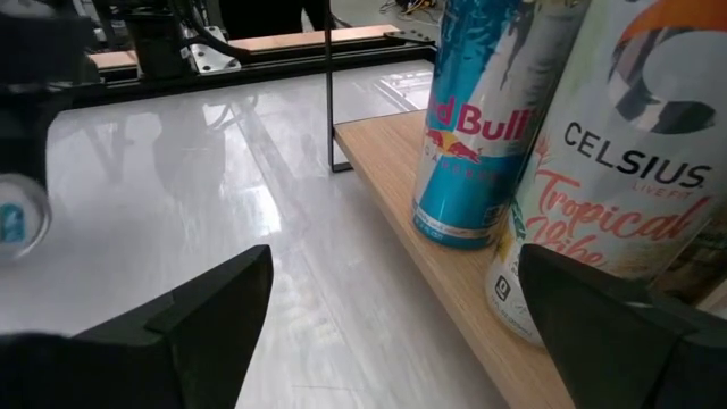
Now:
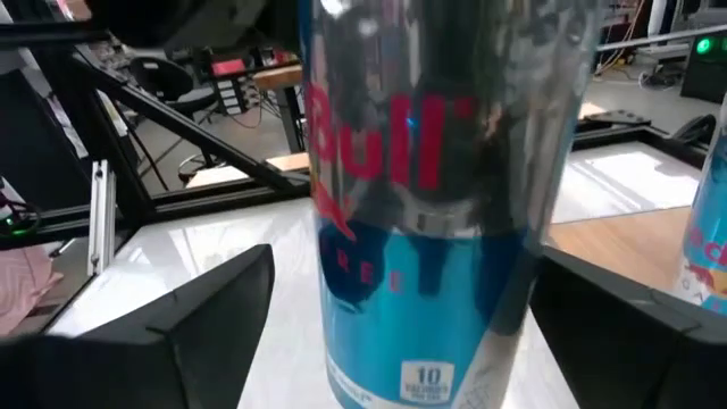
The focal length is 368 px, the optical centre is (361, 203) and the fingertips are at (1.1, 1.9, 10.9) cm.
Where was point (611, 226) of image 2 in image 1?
[389, 123]
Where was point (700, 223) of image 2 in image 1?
[434, 90]
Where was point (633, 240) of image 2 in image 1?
[405, 133]
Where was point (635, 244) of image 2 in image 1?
[407, 137]
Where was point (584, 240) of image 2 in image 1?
[367, 136]
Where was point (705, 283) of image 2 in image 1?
[438, 144]
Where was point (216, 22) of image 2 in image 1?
out of view
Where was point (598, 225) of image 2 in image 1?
[379, 123]
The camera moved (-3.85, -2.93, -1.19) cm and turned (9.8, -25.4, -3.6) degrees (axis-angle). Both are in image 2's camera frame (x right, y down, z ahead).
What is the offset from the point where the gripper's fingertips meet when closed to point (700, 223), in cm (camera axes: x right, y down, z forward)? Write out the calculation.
Match in image 1: (434, 90)
Lens distortion: small
With the camera's turn undone = (434, 90) rotated by (-9.8, 25.4, 3.6) degrees = (634, 151)
Shift in y = 151 - 223 = -72 px
Pixels from centre = 151 - 203 = -52 px
Depth = (focal length * move down - pixels from centre * move ahead) / shift = (368 * (-2.93) - (-52) * (-1.19)) / (-72) = (-1078.24 - 61.88) / (-72) = -1140.12 / (-72) = 15.8 cm
Right of the camera ~ 14.8 cm
Down from the camera ~ 0.9 cm
Offset = (right, down, depth) - fingertips = (14.8, 0.9, 15.8) - (1.1, 1.9, 10.9) = (13.7, -1.0, 4.9) cm
Would closing now pinch that exact spot? no
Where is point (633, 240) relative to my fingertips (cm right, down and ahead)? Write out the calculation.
Match in image 1: (405, 133)
Lens distortion: small
With the camera's turn undone = (405, 133) rotated by (-9.8, 25.4, 3.6) degrees = (594, 200)
Shift in y = 200 - 240 = -40 px
Pixels from centre = 200 - 203 = -3 px
Depth = (focal length * move down - pixels from centre * move ahead) / shift = (368 * (-2.93) - (-3) * (-1.19)) / (-40) = (-1078.24 - 3.57) / (-40) = -1081.81 / (-40) = 27.0 cm
Right of the camera ~ 20.3 cm
Down from the camera ~ 2.8 cm
Offset = (right, down, depth) - fingertips = (20.3, 2.8, 27.0) - (1.1, 1.9, 10.9) = (19.2, 0.9, 16.1) cm
Would closing now pinch that exact spot? no
